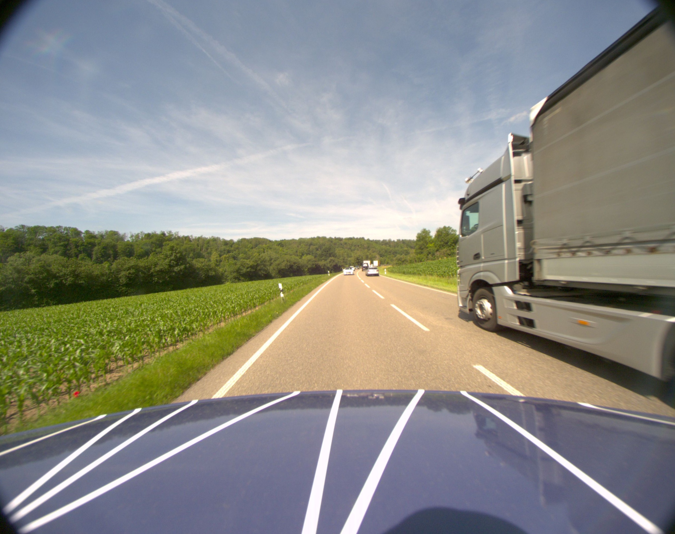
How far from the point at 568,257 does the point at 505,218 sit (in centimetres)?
160

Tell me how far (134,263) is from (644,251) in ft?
235

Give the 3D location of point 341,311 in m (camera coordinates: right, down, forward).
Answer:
(0.14, 1.68, 8.98)

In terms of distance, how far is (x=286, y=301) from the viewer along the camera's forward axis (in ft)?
38.8

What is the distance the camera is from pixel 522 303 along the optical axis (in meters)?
4.29

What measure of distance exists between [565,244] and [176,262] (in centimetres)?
7394

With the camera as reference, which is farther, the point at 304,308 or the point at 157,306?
the point at 157,306

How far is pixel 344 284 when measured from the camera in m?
21.9

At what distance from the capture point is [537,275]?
3.84 meters

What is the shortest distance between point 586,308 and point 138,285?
7359cm

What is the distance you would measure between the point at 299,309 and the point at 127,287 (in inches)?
2561

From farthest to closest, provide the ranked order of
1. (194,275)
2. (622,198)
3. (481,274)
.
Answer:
(194,275), (481,274), (622,198)

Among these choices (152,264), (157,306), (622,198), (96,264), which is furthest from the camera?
(152,264)

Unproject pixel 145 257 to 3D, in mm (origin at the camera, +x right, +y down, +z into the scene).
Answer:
(-47354, -2275, 59971)

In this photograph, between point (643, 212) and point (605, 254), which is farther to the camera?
point (643, 212)

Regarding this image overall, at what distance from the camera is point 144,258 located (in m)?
59.9

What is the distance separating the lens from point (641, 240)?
3.05m

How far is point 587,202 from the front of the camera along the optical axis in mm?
3031

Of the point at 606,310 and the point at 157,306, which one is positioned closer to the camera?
the point at 606,310

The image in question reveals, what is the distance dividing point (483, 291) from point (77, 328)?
62.8 feet

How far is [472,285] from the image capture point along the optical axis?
14.6 metres

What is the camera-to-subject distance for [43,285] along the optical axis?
4396 centimetres

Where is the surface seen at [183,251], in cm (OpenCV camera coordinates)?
(-4121, -409, 6501)
